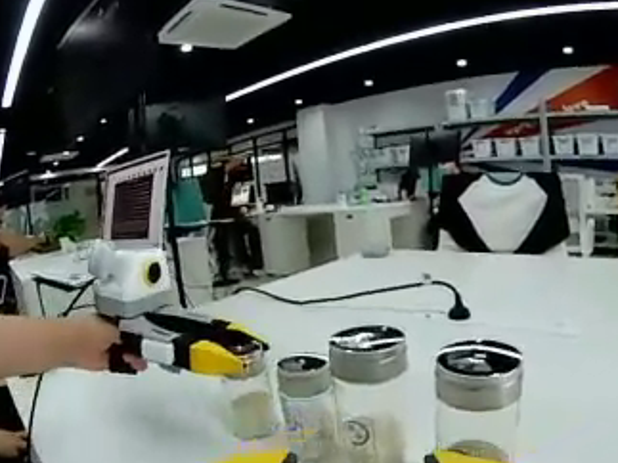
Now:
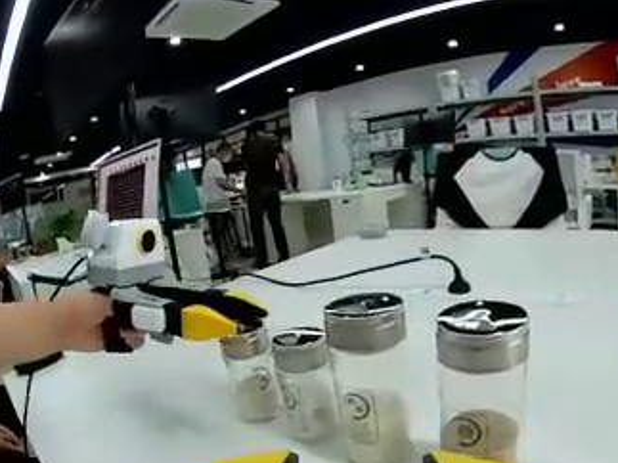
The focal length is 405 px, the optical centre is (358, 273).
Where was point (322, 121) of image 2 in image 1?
[329, 134]
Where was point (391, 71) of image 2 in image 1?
[399, 88]
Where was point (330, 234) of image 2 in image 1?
[332, 248]
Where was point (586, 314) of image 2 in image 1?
[582, 345]
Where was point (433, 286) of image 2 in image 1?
[434, 310]
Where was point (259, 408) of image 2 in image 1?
[260, 426]
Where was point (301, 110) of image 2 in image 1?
[308, 122]
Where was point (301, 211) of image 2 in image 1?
[304, 223]
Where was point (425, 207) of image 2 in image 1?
[429, 225]
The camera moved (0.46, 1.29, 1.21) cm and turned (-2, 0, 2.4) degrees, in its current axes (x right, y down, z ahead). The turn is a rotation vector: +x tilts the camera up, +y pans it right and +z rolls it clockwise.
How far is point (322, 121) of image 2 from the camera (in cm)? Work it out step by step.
In image 1: (329, 134)
Lens distortion: too large to triangulate
Estimated depth ~ 562.3 cm
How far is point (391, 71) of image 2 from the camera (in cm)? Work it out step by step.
In image 1: (399, 88)
Lens distortion: too large to triangulate
Estimated depth ~ 522.2 cm
